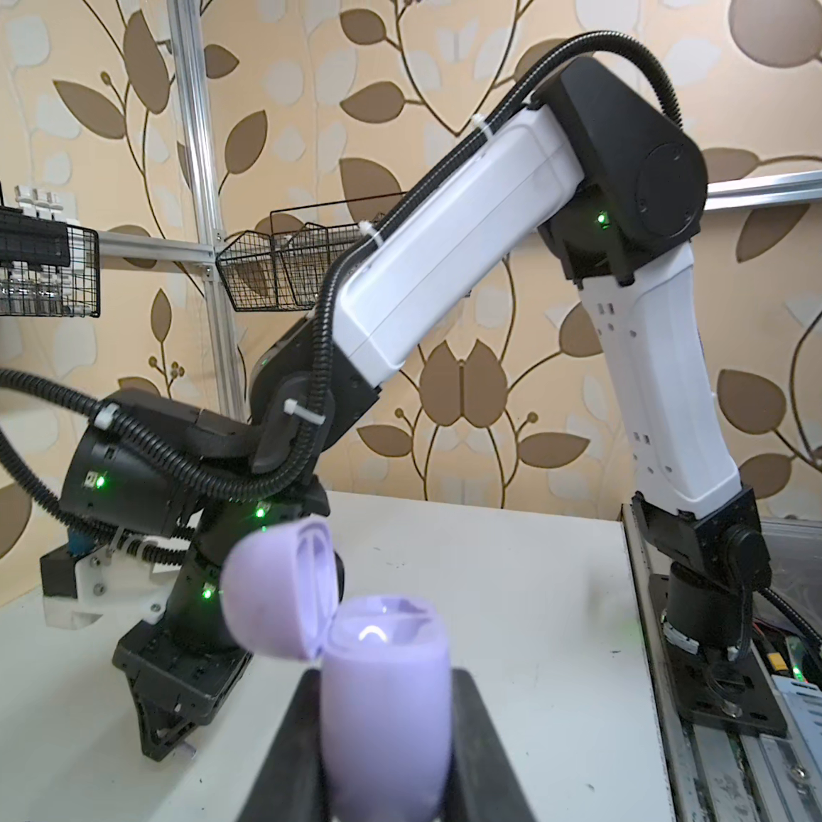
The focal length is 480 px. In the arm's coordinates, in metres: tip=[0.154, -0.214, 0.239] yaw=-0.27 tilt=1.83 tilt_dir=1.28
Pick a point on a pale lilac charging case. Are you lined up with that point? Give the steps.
Pale lilac charging case: at (386, 737)
Going straight down, the gripper lands: below the picture
Offset right in the picture ≈ 0.001 m
Offset up in the picture ≈ -0.027 m (measured parallel to the ground, though from here the point appears above the landing spot)
Picture right, in the arm's axes = (cos(yaw), sin(yaw)) = (cos(-0.27), sin(-0.27)) = (0.964, -0.267)
Picture up, in the arm's axes = (-sin(yaw), cos(yaw)) = (0.267, 0.964)
Move = offset right × picture right + offset up × picture up = 0.001 × (0.964, -0.267) + (-0.027) × (0.267, 0.964) = (-0.006, -0.026) m
New position = tip + move = (0.154, -0.214) + (-0.006, -0.026) = (0.148, -0.240) m
Distance to move = √((-0.006)² + (-0.026)²) = 0.027 m
Lined up (within 0.02 m)? 0.027 ≥ 0.02, so no
